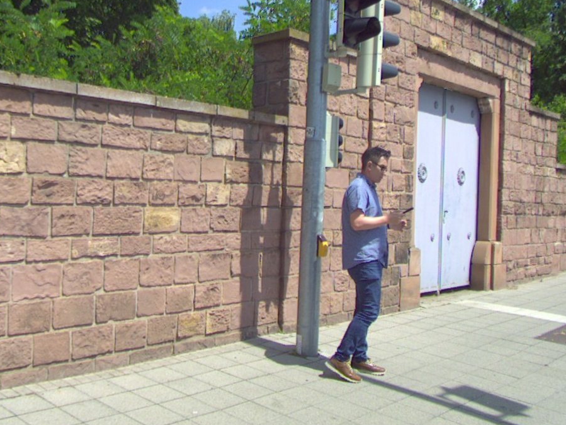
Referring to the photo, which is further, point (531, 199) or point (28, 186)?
point (531, 199)

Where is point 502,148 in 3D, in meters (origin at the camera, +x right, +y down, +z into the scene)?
(3.29, -0.96, 10.62)

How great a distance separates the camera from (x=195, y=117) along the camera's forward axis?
5.38m

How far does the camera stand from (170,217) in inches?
205

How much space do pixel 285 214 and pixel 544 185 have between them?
23.5 feet

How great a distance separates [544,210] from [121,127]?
9.34 metres

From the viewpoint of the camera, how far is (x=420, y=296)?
27.9 ft

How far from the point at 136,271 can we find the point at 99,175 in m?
0.83

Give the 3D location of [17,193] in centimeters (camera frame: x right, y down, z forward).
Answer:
(-183, -12, 407)

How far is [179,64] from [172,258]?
411 centimetres

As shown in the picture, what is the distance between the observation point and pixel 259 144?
6083 mm

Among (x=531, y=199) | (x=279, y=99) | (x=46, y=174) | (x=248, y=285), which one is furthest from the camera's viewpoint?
(x=531, y=199)

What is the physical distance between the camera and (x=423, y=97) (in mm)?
9094

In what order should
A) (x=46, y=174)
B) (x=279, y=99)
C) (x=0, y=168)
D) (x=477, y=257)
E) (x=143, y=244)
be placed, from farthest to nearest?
(x=477, y=257)
(x=279, y=99)
(x=143, y=244)
(x=46, y=174)
(x=0, y=168)

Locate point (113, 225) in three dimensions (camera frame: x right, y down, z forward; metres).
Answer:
(-1.32, 0.10, 4.75)

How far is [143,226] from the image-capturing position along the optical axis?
16.4 feet

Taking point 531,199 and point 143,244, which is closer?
point 143,244

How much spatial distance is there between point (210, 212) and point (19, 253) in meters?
1.93

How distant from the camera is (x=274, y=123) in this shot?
6.27 m

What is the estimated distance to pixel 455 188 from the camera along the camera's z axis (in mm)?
9960

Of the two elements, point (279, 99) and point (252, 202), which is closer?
point (252, 202)

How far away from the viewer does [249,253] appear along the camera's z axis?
6.02 m

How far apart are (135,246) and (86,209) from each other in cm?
55
